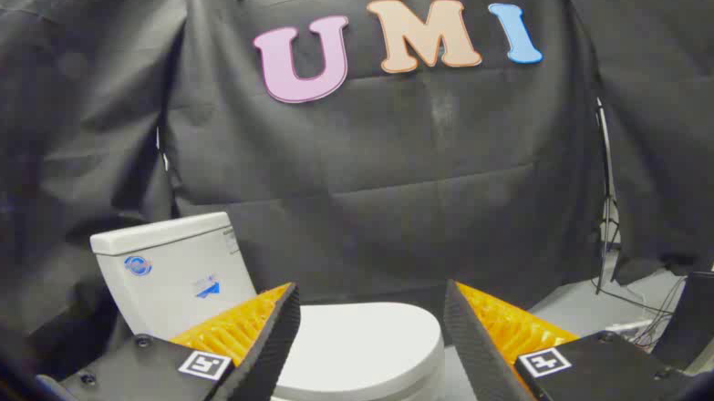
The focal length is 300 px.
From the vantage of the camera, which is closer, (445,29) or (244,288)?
(244,288)

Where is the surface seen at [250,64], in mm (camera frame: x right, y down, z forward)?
(-353, -489, 822)

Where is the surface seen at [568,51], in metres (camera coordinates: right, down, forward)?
(0.789, -0.626, 0.774)

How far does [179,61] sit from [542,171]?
1.304 metres

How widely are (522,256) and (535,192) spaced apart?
0.802ft

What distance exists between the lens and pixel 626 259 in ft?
2.653

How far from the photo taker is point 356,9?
2.560ft

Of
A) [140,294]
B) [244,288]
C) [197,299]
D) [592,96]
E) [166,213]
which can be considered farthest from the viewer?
[592,96]

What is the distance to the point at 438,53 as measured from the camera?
0.796 m

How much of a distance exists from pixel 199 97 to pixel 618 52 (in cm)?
155.4

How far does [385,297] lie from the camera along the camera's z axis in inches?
33.97

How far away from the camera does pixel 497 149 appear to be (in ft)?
2.705

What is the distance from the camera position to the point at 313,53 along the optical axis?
80.9 cm

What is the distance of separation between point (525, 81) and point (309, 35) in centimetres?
73.5

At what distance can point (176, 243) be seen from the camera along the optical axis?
507 millimetres

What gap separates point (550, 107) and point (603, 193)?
0.470 metres

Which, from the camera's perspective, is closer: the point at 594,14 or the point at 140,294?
the point at 140,294

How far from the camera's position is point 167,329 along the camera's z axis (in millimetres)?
421

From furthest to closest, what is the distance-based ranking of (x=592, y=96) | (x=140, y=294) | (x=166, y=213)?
(x=592, y=96)
(x=166, y=213)
(x=140, y=294)

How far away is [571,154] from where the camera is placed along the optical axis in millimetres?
827

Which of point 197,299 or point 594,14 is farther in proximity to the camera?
point 594,14

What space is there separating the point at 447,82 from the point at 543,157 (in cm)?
42.1

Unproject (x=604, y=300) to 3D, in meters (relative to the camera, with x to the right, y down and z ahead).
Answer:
(0.892, 0.461, 0.762)
